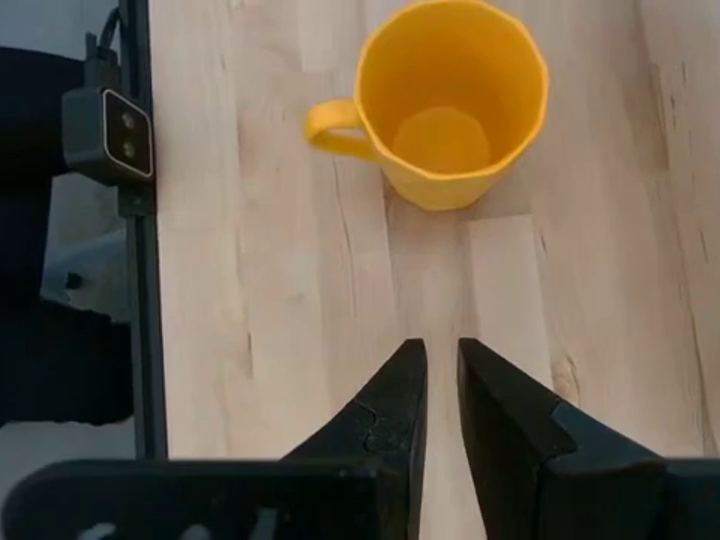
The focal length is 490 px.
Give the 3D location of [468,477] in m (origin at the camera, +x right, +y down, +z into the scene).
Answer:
(0.066, 0.126, 0.289)

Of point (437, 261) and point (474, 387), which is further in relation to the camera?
point (437, 261)

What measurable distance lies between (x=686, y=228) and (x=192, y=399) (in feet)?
1.084

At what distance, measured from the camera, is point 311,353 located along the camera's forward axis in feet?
1.012

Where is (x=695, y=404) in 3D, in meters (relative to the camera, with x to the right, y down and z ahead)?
(0.206, 0.082, 0.279)

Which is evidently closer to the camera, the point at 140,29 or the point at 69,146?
the point at 69,146

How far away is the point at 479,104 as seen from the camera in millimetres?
292

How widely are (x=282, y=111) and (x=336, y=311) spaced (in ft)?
0.456

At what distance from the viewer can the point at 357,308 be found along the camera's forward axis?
0.309 m

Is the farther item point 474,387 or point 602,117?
point 602,117

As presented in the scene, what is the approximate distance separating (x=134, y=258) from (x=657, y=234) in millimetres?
338

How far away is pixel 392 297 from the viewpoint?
308 millimetres

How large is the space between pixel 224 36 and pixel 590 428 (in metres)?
0.357

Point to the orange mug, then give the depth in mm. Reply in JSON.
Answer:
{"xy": [447, 98], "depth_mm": 299}

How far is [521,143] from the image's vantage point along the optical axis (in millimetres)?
215

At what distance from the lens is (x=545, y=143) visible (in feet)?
1.016

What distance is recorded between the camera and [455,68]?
26.9cm

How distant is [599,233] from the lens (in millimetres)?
298
